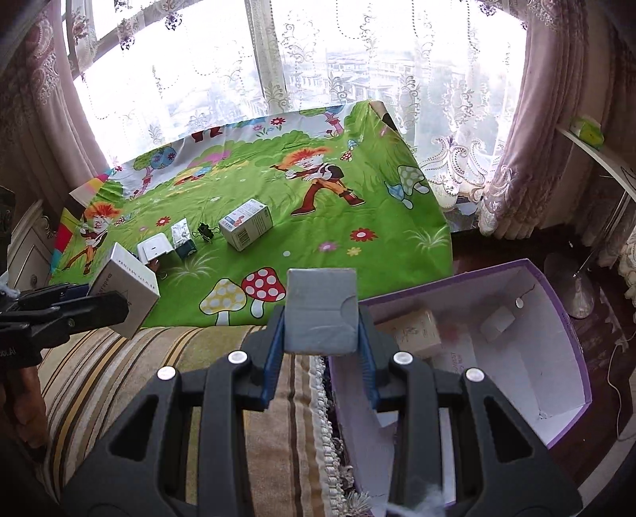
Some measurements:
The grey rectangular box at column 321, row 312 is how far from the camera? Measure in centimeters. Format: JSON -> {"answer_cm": 11}
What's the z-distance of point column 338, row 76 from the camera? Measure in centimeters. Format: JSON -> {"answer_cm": 61}
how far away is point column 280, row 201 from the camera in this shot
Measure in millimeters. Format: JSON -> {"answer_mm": 420}
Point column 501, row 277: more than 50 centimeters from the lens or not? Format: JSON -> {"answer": false}
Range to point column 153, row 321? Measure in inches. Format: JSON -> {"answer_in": 11}
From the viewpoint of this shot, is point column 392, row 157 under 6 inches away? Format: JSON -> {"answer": false}
